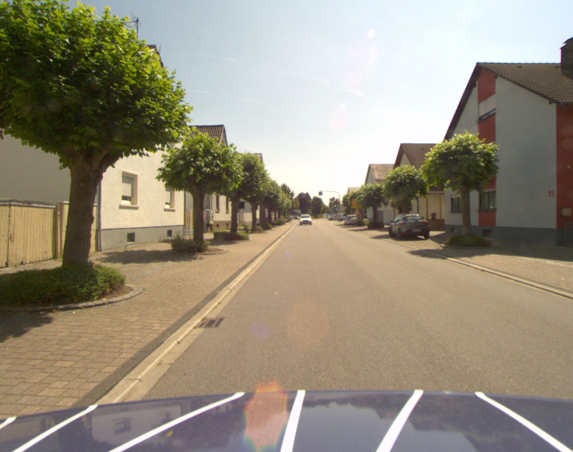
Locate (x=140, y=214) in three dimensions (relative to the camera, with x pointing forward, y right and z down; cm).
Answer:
(1601, -655, -54)

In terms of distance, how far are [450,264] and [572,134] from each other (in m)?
8.87

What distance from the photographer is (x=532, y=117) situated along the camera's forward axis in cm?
1570

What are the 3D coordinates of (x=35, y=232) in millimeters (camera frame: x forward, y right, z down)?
(10062, -6997, 176)

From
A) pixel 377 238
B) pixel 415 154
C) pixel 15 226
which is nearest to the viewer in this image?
pixel 15 226

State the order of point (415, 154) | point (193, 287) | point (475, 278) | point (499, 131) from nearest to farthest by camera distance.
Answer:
point (193, 287) < point (475, 278) < point (499, 131) < point (415, 154)

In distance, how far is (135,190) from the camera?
616 inches

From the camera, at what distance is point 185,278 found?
9221mm

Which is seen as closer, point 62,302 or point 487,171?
point 62,302

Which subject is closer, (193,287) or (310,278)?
(193,287)

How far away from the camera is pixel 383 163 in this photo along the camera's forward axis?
55.5 metres

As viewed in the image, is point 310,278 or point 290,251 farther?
point 290,251

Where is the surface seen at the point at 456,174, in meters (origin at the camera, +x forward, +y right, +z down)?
(15.00, 7.56, -2.31)

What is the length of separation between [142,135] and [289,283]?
4631 millimetres

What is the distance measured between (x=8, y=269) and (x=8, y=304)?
4700 millimetres

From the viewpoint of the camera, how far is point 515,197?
1714 cm

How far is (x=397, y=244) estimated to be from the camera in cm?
1869

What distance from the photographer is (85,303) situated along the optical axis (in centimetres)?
589

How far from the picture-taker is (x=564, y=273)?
29.0ft

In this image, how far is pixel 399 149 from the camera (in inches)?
1443

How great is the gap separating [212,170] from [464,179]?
36.7 feet

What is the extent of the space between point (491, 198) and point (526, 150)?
4.16 metres

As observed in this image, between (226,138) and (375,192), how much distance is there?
1591 cm
